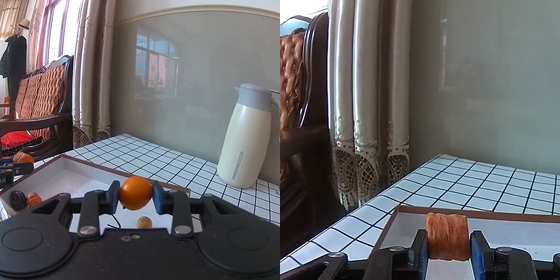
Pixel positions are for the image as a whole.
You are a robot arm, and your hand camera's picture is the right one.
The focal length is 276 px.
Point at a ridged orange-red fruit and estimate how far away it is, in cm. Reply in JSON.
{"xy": [447, 236], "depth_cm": 14.0}
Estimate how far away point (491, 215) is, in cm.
33.8
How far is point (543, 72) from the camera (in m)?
0.576
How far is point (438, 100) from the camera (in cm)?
69.2
